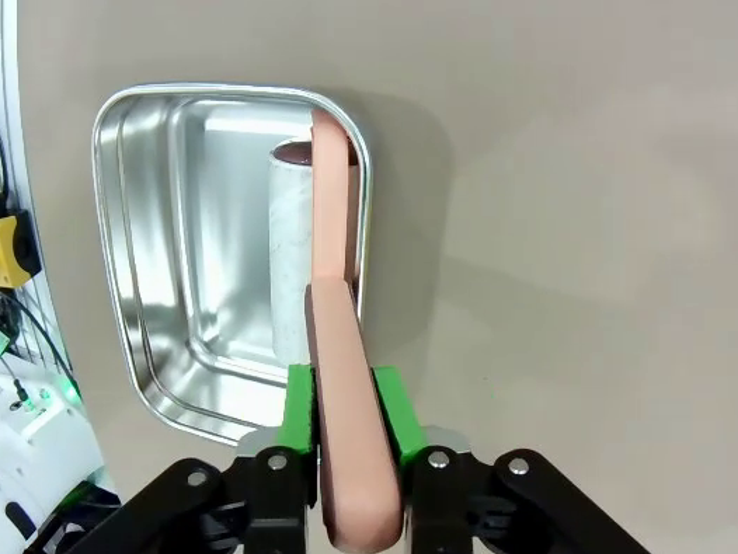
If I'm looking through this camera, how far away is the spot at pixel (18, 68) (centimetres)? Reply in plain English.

25.4 centimetres.

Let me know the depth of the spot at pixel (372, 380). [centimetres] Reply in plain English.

Its depth is about 13.9 centimetres.

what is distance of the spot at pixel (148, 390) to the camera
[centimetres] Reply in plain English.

Its depth is about 26.4 centimetres.

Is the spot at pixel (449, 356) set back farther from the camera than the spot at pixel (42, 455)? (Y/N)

N

